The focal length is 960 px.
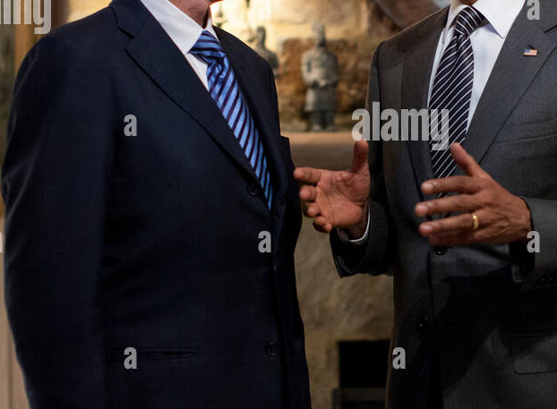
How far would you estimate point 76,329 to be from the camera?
53.8 inches

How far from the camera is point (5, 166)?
1.42 m

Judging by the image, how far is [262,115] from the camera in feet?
5.27

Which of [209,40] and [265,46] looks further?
[265,46]

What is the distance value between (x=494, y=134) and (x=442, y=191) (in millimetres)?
240

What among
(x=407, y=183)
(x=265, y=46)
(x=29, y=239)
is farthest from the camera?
(x=265, y=46)

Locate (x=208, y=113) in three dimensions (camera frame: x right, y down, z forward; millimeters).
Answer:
(-105, -139, 1473)

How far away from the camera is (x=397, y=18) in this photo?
8.46 feet

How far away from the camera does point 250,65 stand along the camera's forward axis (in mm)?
1695

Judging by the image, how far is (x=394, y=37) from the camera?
1835 mm

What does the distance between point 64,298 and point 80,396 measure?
14cm

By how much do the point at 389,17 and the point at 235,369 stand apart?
4.58 ft

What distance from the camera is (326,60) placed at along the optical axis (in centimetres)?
257

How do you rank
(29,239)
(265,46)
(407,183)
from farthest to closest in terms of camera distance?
(265,46)
(407,183)
(29,239)

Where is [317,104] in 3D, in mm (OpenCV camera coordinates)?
(105, -270, 2579)

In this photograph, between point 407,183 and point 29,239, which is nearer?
point 29,239

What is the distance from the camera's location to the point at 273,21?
2.64m

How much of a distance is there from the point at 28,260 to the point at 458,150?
0.62m

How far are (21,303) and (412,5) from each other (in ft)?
5.07

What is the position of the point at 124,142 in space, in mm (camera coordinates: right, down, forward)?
(-219, -90, 1423)

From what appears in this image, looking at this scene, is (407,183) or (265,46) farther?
(265,46)

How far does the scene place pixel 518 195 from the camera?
61.0 inches

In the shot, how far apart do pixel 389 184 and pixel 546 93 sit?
1.09ft
